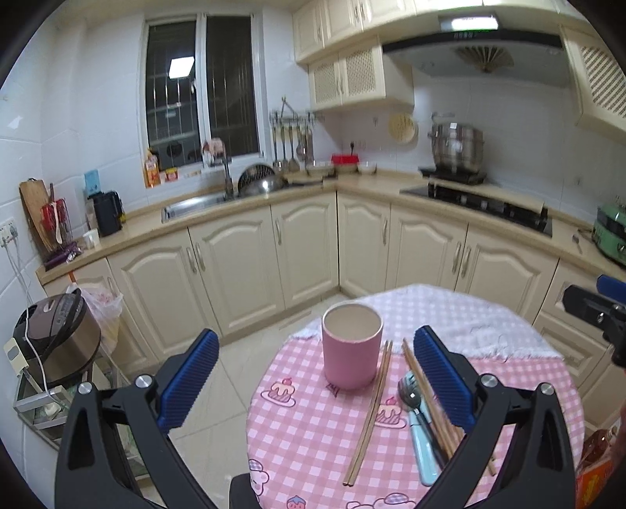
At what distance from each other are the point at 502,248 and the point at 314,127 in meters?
1.65

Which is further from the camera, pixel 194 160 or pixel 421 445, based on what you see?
pixel 194 160

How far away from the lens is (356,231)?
137.4 centimetres

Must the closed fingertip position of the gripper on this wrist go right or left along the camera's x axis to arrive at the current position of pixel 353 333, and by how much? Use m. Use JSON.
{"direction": "right", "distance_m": 0.056}

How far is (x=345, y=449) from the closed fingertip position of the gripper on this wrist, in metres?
0.23

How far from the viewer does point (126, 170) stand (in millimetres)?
1090

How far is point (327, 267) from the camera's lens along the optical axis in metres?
1.59

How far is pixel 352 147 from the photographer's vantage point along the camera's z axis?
6.188 ft

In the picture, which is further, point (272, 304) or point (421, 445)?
point (272, 304)

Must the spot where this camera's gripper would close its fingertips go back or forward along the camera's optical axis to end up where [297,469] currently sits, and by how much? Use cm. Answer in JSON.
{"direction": "forward", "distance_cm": 7.9}

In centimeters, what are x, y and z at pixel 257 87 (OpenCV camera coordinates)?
(-43.8, -131.4, 143.6)

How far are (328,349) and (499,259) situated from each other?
809 millimetres

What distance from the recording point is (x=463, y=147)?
0.87 metres

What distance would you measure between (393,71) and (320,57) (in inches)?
24.33

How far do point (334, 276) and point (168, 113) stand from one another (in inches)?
65.33

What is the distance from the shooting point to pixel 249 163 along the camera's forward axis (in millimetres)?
1633

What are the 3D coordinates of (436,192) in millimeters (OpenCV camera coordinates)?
(601, -347, 1054)

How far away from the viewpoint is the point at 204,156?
140.8 cm

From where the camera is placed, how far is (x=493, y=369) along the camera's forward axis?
295 millimetres

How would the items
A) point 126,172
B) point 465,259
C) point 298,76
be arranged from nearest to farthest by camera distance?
point 465,259 → point 126,172 → point 298,76

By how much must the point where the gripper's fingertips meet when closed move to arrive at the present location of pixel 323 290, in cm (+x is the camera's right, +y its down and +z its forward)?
(5.3, 16.0, 150.3)

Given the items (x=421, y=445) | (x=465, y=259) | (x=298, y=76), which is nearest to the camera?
(x=421, y=445)

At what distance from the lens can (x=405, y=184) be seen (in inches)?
51.79

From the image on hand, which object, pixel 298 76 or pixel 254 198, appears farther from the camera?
pixel 298 76

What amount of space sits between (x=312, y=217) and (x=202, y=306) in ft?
2.57

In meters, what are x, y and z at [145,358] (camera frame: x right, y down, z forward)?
(-0.945, 0.539, 1.015)

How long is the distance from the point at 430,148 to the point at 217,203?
1357 mm
